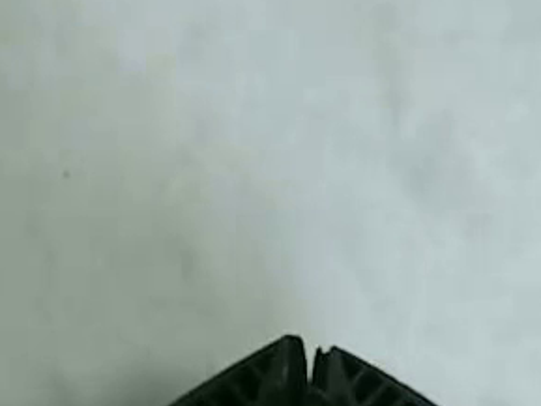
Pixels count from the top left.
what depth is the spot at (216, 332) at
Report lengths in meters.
Estimated at 0.145 meters.
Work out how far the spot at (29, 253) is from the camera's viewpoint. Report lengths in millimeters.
About 145 millimeters from the camera.
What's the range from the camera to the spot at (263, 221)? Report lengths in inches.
The depth is 5.9 inches.
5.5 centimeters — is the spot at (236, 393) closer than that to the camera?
No.
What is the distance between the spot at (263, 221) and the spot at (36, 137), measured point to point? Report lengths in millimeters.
Looks like 40 millimeters.
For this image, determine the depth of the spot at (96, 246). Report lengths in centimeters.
Estimated at 14.6 centimeters.
